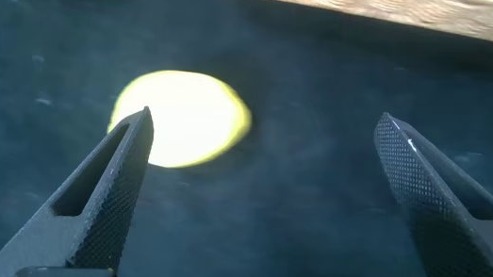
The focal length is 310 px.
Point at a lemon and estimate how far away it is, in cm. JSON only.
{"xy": [182, 118], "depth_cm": 19.0}
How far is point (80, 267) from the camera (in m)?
0.071
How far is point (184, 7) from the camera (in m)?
0.235
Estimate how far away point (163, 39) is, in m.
0.240
